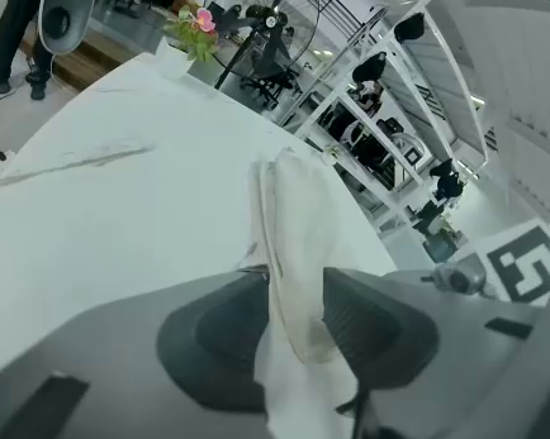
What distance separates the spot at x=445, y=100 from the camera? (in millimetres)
1309 millimetres
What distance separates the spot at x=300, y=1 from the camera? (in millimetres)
686 millimetres
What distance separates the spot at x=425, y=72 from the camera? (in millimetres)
1212 millimetres
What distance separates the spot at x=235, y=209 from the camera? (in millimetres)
245 millimetres
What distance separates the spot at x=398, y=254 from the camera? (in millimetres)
1507 millimetres
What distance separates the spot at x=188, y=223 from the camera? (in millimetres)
190 millimetres
